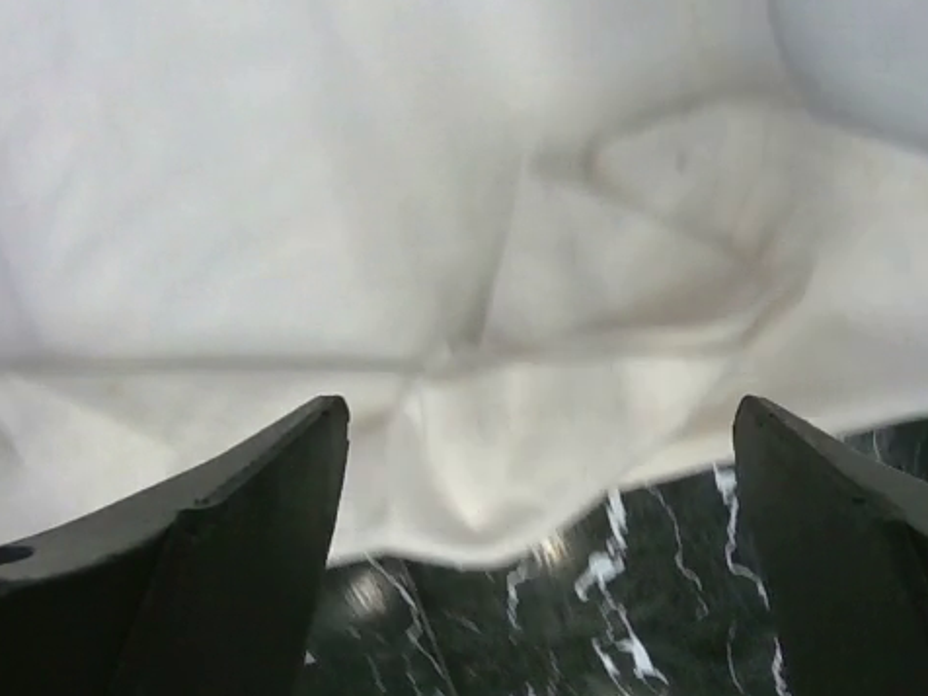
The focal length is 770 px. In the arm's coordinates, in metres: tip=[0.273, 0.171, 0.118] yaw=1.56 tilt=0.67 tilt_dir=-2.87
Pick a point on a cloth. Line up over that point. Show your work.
Cloth: pixel (542, 153)
Spot straight below the gripper: (606, 315)
Offset right in the picture ≈ -0.023 m
Offset up in the picture ≈ 0.049 m
Picture right, in the arm's axes = (cos(yaw), sin(yaw)) = (cos(1.56), sin(1.56)) = (0.011, 1.000)
Picture up, in the arm's axes = (-sin(yaw), cos(yaw)) = (-1.000, 0.011)
Move = offset right × picture right + offset up × picture up = -0.023 × (0.011, 1.000) + 0.049 × (-1.000, 0.011) = (-0.049, -0.022) m
New position = tip + move = (0.273, 0.171) + (-0.049, -0.022) = (0.224, 0.149) m
Length of the move = √((-0.049)² + (-0.022)²) = 0.054 m
Lined up before moving (within 0.02 m)? 0.054 ≥ 0.02, so no
